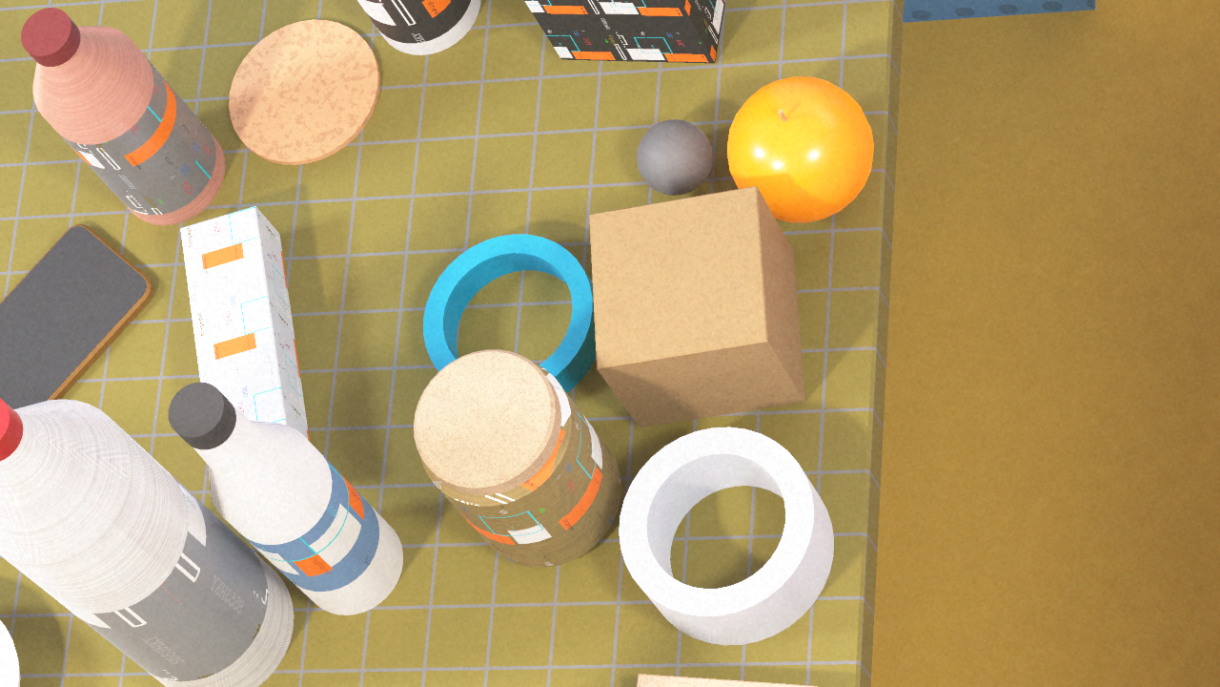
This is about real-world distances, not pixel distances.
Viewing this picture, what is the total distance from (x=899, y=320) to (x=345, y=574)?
2.665 feet

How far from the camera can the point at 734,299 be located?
6.253ft

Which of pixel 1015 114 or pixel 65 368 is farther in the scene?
pixel 1015 114

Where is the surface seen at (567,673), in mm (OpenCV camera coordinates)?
(-23, 178, 1943)

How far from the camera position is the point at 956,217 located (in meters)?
2.682

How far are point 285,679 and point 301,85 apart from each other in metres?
0.369

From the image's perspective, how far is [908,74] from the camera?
8.991ft

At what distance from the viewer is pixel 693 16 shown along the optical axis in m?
2.023

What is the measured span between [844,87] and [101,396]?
467 millimetres

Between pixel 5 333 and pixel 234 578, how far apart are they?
0.284 m

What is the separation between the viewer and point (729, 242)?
6.298 feet

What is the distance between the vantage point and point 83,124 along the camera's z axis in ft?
6.604

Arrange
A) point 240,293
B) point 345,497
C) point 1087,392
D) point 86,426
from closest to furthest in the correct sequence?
1. point 86,426
2. point 345,497
3. point 240,293
4. point 1087,392

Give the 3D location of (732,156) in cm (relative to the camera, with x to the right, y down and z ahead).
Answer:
(6.7, -10.3, 197.4)

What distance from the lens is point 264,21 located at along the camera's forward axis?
2.166 meters

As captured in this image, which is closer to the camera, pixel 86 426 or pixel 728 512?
pixel 86 426

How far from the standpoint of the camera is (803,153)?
6.390 feet
